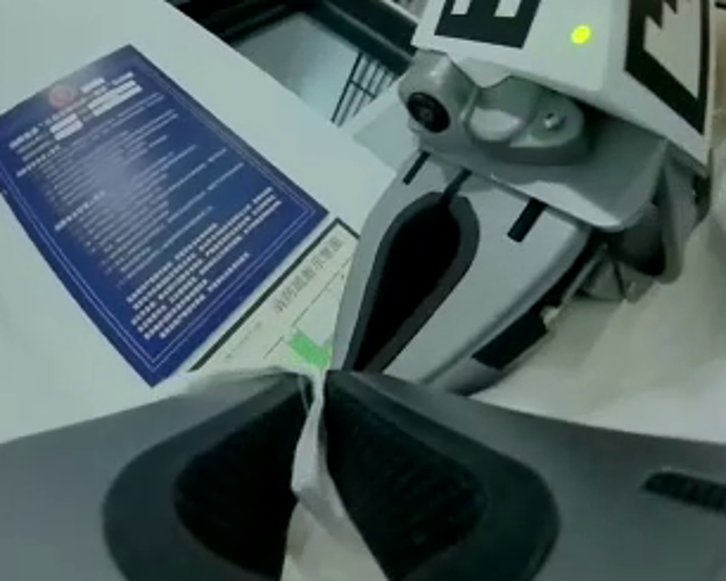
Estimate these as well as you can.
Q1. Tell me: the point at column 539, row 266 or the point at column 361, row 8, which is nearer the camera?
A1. The point at column 539, row 266.

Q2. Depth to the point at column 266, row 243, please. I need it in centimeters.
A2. 43.0 cm.

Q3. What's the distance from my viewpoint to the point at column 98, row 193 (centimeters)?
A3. 36.4 cm.

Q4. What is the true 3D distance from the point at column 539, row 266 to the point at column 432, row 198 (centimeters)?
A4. 4.9 cm.

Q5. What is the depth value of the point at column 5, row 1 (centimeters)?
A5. 35.0 cm.

